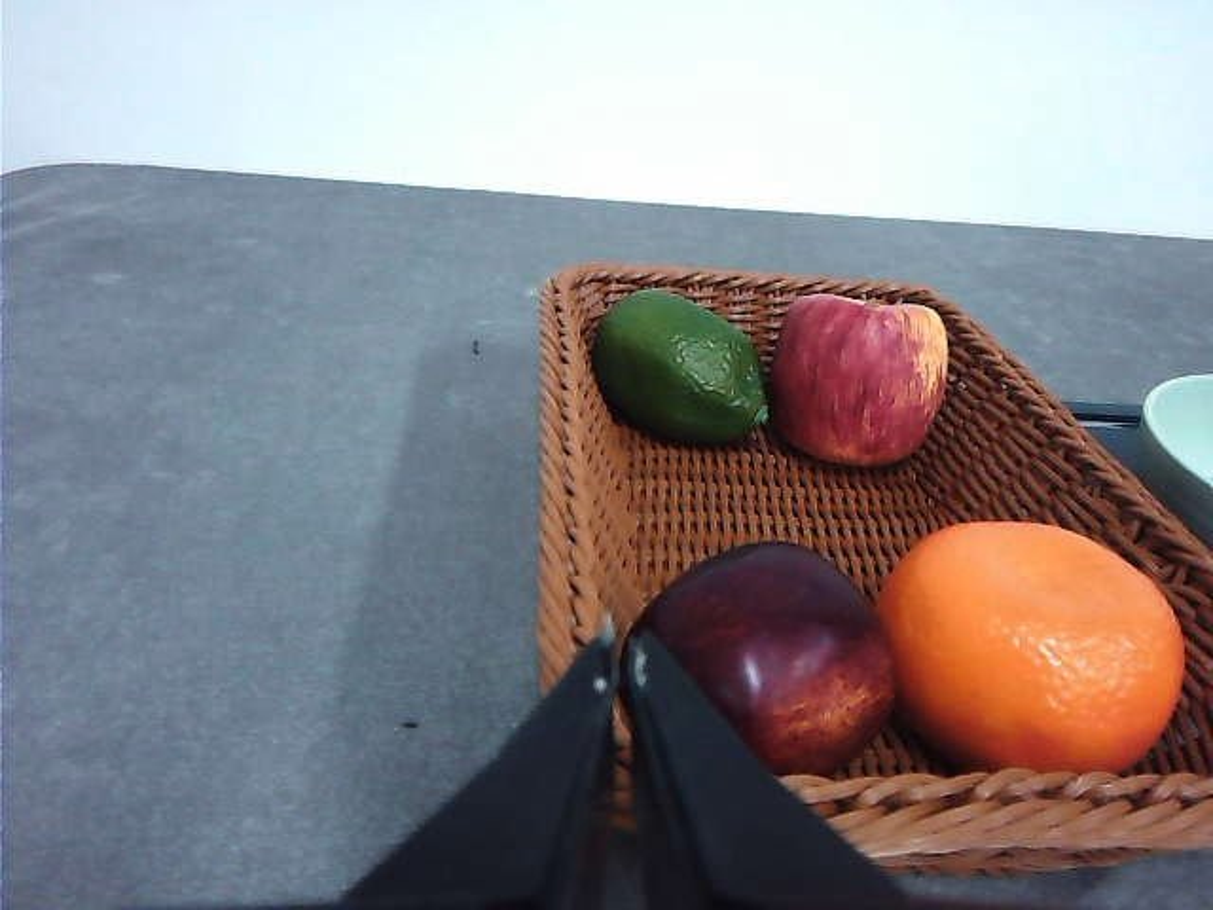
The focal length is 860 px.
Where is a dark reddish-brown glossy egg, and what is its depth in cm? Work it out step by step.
Pixel: (768, 655)
Endpoints: (701, 564), (870, 738)
Size in pixels = √((870 - 701)² + (738 - 564)²) = 243 px
Actual size ≈ 5.8 cm
Distance from the camera = focal length × actual size / size in pixels = 860 × 5.8 / 243 = 20.5 cm
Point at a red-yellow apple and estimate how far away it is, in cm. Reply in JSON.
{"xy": [857, 376], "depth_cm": 33.6}
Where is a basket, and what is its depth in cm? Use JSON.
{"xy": [664, 501], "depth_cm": 34.3}
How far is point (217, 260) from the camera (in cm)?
52.9
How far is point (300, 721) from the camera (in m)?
0.253
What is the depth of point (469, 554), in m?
0.322
